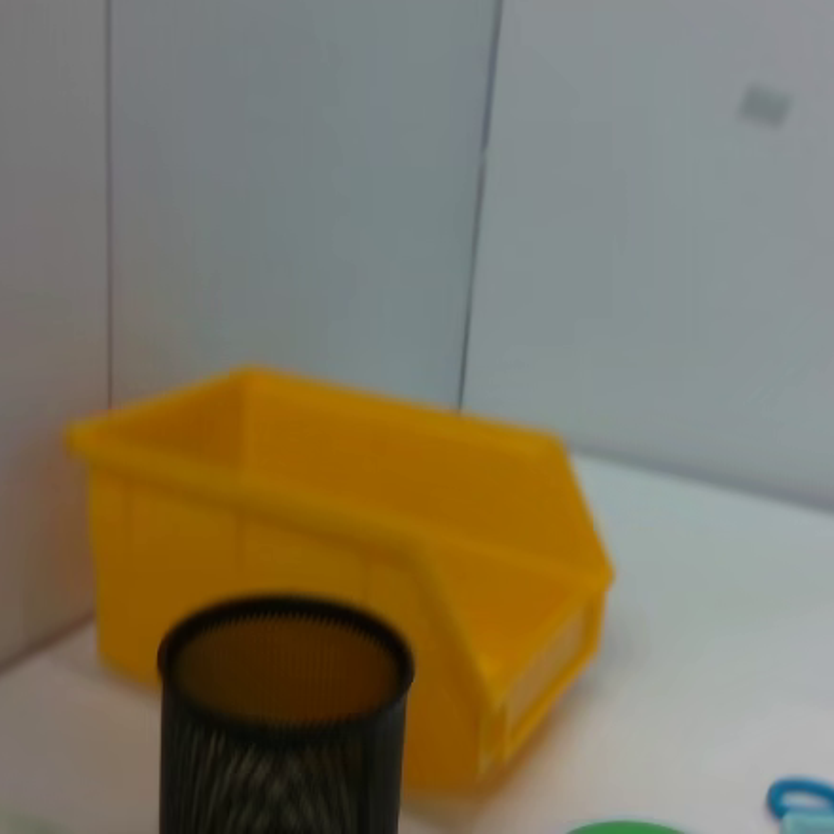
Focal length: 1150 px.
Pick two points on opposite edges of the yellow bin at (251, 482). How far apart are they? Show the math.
Actual size ≈ 23.8 cm
Opposite edges: (89, 520), (597, 637)
Size in the image = √((597 − 89)² + (637 − 520)²) = 521 px
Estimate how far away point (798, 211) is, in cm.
78.5
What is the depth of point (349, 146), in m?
0.729
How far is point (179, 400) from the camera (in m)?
0.573
